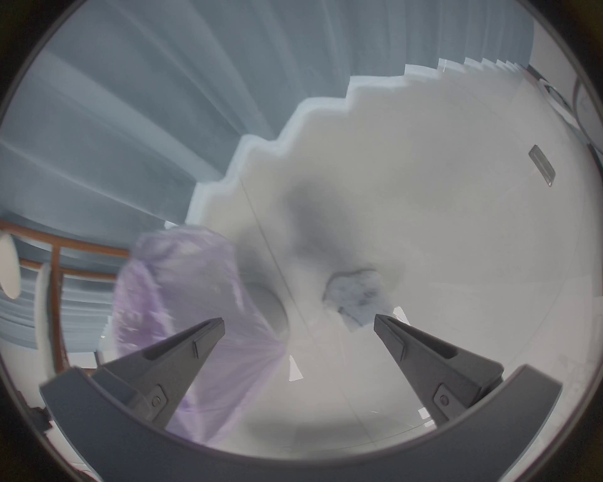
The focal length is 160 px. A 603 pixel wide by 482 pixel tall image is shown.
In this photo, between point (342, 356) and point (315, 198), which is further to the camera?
point (315, 198)

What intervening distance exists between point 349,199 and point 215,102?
0.376m

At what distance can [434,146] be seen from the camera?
249mm

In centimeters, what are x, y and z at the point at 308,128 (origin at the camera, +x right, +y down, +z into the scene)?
(2.0, -28.1, 35.6)

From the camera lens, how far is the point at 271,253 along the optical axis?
0.333 m

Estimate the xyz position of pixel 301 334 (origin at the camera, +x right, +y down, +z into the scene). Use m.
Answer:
(0.002, 0.175, 0.284)

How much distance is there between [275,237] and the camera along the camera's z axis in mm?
336

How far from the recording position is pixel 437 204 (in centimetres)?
23.7

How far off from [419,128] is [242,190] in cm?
44.7

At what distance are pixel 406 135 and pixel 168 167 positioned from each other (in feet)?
1.905

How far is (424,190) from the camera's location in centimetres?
24.9

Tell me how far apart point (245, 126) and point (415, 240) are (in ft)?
1.545

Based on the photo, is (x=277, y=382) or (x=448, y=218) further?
(x=277, y=382)

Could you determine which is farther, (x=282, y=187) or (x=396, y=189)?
(x=282, y=187)

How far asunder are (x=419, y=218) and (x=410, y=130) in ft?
0.677

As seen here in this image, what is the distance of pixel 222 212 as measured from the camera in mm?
403

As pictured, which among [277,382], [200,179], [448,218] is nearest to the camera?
[448,218]

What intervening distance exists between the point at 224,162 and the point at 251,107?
0.150 metres

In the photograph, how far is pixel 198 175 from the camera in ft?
1.284

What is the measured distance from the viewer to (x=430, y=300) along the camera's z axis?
0.218 m

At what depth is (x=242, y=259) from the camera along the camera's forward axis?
0.355 meters

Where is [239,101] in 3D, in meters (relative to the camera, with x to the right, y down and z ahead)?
(-0.130, -0.300, 0.269)

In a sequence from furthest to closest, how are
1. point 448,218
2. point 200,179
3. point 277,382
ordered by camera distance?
1. point 200,179
2. point 277,382
3. point 448,218
